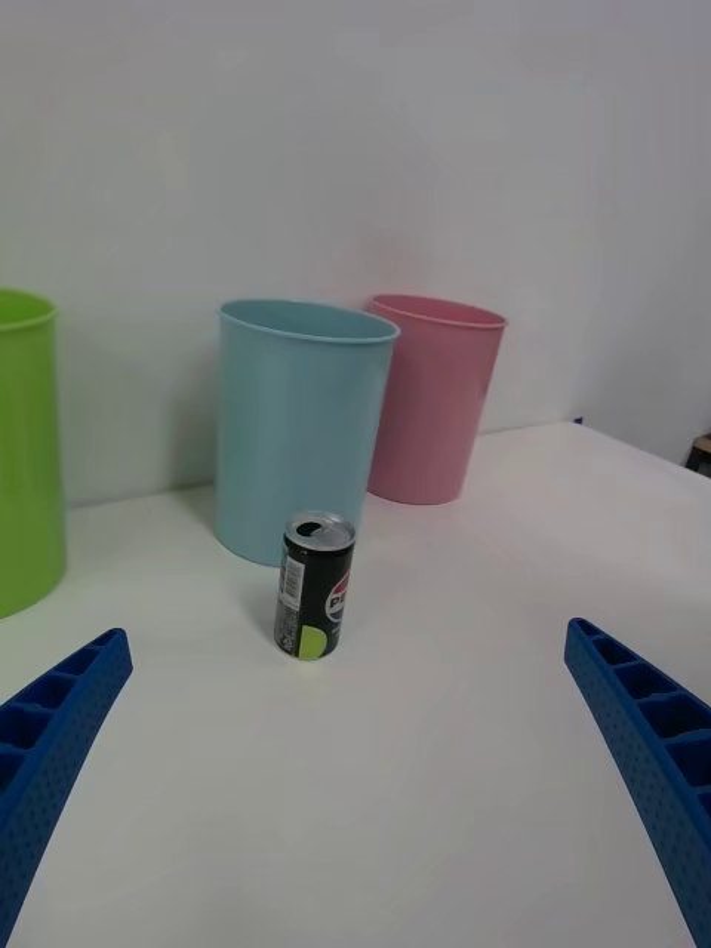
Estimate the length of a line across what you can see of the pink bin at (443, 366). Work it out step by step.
True size ~ 26.5 cm
Edge pixels: (386, 496), (441, 299)
Size in pixels = sqrt((441 - 386)**2 + (496 - 299)**2) = 205 px
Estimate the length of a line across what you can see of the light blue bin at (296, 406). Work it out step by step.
True size ~ 14.3 cm
Edge pixels: (219, 432), (376, 435)
Size in pixels = sqrt((376 - 219)**2 + (435 - 432)**2) = 157 px
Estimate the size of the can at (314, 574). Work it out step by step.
True size ~ 11.1 cm
Edge pixels: (302, 657), (323, 512)
Size in pixels = sqrt((323 - 302)**2 + (657 - 512)**2) = 147 px
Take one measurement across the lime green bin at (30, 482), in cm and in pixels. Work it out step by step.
True size ~ 24.1 cm
Edge pixels: (32, 296), (32, 603)
Size in pixels = 603 - 296 = 307 px
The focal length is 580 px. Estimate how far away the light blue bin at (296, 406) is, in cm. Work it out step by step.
Depth = focal length * true size / size in pixels = 580 * 14.3 / 157 = 52.8 cm
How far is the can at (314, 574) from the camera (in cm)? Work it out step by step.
Depth = focal length * true size / size in pixels = 580 * 11.1 / 147 = 43.8 cm
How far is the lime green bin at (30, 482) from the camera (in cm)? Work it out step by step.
Depth = focal length * true size / size in pixels = 580 * 24.1 / 307 = 45.5 cm
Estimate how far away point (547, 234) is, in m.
0.832
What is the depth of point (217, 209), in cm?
55.9
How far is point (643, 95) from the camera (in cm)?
82.2
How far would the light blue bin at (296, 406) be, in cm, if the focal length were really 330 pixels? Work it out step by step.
Depth = focal length * true size / size in pixels = 330 * 14.3 / 157 = 30.1 cm
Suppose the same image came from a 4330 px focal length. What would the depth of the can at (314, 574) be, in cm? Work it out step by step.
Depth = focal length * true size / size in pixels = 4330 * 11.1 / 147 = 327.0 cm
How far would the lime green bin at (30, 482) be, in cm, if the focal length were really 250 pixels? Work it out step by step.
Depth = focal length * true size / size in pixels = 250 * 24.1 / 307 = 19.6 cm
